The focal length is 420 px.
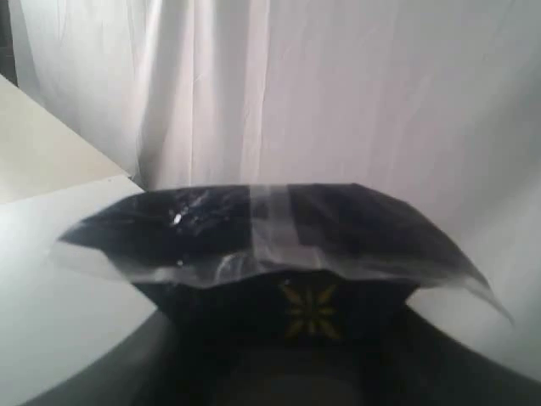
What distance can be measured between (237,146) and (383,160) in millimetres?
387

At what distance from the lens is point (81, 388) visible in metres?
0.068

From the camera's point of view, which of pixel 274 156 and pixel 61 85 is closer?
pixel 274 156

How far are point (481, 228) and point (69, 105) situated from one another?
1.543m

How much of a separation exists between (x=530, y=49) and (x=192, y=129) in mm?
773

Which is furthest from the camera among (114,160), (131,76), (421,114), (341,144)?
(114,160)

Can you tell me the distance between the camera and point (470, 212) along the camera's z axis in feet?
2.079

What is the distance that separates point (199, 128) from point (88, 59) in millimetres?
591

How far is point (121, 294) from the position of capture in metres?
0.844

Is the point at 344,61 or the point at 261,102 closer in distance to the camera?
the point at 344,61

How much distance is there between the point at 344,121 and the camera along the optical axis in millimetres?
740

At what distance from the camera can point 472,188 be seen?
61.8 centimetres

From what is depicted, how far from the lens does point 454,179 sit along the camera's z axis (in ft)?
2.076

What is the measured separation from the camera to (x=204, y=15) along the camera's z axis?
88.9 cm

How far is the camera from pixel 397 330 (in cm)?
8.2

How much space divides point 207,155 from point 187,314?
100.7cm

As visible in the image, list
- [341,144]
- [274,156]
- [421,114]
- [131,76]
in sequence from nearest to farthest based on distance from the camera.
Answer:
[421,114] → [341,144] → [274,156] → [131,76]

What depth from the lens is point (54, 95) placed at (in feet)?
5.607

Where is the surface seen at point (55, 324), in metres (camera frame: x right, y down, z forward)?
(-0.379, 0.213, 0.755)

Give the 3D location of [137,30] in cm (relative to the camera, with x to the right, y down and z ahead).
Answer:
(-35.0, -45.4, 108.9)

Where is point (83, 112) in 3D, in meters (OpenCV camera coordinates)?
(-0.689, -0.334, 1.541)

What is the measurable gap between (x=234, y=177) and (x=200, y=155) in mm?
133
